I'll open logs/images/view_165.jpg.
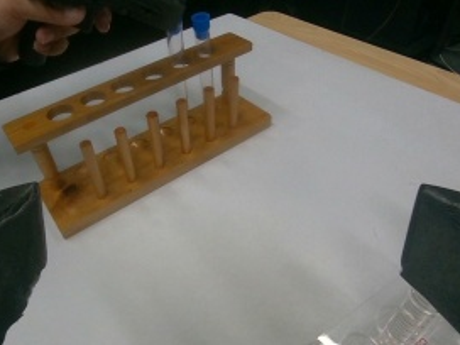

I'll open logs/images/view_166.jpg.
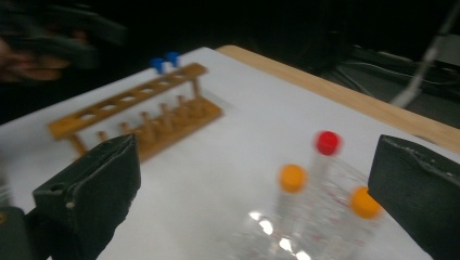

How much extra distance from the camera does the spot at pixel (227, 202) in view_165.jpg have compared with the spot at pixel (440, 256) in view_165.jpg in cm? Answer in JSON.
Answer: {"result_cm": 25}
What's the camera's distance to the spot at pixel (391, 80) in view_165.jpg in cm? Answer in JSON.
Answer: {"result_cm": 47}
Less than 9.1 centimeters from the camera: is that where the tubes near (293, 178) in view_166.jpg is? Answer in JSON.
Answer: {"result": false}
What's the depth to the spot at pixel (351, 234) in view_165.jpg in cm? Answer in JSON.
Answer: {"result_cm": 30}
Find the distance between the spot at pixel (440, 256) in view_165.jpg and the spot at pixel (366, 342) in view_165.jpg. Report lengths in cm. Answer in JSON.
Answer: {"result_cm": 11}
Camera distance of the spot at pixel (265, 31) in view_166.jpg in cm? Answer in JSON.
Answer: {"result_cm": 157}
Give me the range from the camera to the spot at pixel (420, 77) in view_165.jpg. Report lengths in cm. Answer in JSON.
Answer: {"result_cm": 51}
